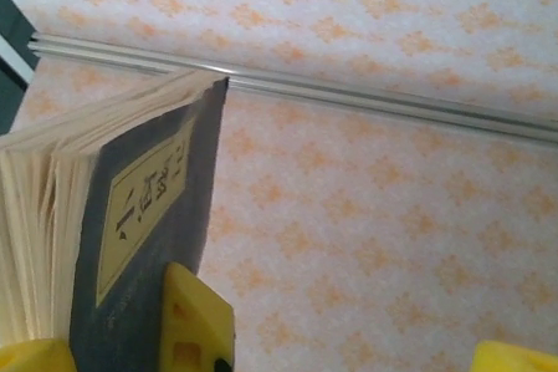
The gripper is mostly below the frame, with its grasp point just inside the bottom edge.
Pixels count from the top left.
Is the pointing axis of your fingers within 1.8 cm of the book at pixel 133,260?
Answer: no
